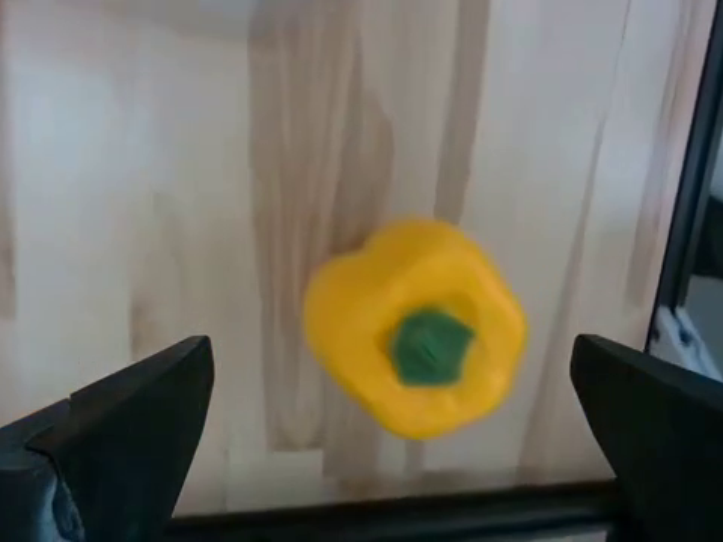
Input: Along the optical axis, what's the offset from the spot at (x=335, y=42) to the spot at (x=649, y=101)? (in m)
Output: 0.050 m
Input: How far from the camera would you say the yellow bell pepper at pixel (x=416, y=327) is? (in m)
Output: 0.170 m
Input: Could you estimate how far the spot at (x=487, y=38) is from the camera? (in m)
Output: 0.228 m
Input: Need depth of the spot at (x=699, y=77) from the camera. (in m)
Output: 0.265 m
